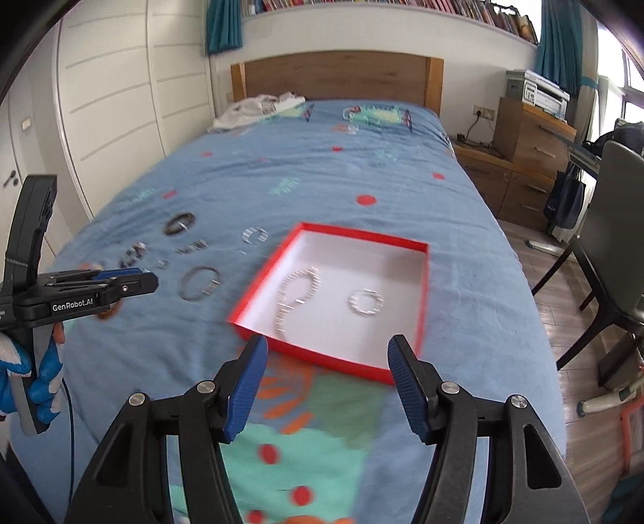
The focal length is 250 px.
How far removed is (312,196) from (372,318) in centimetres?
33.2

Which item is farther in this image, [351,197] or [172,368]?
[351,197]

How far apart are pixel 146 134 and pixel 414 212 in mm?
1663

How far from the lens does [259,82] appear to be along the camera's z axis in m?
1.421

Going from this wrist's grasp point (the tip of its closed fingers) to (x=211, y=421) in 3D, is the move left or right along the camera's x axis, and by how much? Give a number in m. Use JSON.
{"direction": "left", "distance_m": 0.036}

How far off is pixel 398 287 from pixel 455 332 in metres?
0.101

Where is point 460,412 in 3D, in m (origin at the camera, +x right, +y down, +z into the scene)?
(0.042, 0.044, 0.062)

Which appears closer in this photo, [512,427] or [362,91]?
[512,427]

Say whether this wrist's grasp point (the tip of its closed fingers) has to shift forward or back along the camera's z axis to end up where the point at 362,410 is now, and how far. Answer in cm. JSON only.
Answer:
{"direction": "forward", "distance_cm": 8.8}

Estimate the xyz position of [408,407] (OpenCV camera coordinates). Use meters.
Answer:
(0.030, 0.049, 0.079)

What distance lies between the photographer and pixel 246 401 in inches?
3.05

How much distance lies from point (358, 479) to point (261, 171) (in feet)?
2.346

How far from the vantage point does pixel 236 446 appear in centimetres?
18.9

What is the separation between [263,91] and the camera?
1465 millimetres

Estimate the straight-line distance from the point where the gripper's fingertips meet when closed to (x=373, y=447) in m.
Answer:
0.143

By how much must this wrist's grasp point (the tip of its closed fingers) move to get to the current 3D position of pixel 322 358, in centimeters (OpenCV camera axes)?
(-0.7, 4.6, 10.7)

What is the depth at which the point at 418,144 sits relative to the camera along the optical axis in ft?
2.971

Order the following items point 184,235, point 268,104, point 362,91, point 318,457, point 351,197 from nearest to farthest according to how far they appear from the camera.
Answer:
point 318,457
point 184,235
point 351,197
point 268,104
point 362,91

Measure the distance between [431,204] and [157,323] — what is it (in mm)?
570

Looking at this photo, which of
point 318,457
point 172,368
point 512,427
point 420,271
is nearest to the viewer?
point 512,427

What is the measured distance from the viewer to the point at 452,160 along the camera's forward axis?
833 millimetres

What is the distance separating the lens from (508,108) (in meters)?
1.025

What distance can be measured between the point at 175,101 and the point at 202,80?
39.5 cm

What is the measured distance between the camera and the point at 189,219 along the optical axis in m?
0.472

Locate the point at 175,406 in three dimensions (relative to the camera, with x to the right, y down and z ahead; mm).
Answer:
(-51, 44, 63)

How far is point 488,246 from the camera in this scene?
402 millimetres

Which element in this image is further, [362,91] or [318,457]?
[362,91]
